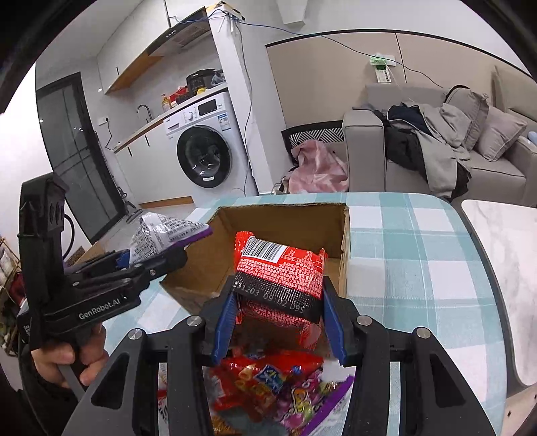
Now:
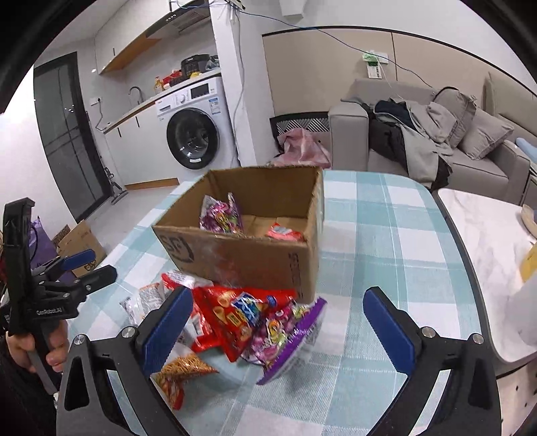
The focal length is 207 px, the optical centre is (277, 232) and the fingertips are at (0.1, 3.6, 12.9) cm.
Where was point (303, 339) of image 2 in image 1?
[330, 413]
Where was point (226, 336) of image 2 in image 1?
[248, 400]
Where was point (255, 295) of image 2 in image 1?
[279, 366]
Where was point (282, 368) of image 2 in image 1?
[308, 435]
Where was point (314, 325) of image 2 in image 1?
[342, 400]
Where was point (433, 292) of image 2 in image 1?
[464, 335]
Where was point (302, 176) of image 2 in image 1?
[326, 214]
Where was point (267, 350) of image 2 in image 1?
[292, 419]
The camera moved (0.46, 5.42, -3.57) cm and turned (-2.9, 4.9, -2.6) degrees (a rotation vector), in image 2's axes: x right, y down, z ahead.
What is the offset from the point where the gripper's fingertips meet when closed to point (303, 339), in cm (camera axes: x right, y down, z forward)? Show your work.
Same point in image 1: (330, 413)
Lens distortion: too large to triangulate
Depth by eye: about 16.9 cm
Right of the camera: about 2.3 cm
Down from the camera: about 9.8 cm
From the fingertips = (right, down, depth) - fingertips = (2.3, 9.8, 16.9) - (0.1, 3.6, 12.9) = (2.2, 6.2, 4.0) cm
If I closed now, would that point be between the fingertips? no
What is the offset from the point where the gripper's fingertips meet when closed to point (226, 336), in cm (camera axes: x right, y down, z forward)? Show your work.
Same point in image 1: (248, 400)
Lens distortion: too large to triangulate
Depth by eye: about 19.7 cm
Right of the camera: about -5.6 cm
Down from the camera: about 11.3 cm
From the fingertips = (right, down, depth) - fingertips = (-5.6, 11.3, 19.7) - (0.1, 3.6, 12.9) = (-5.7, 7.7, 6.8) cm
If I closed now, would that point be between the fingertips? no
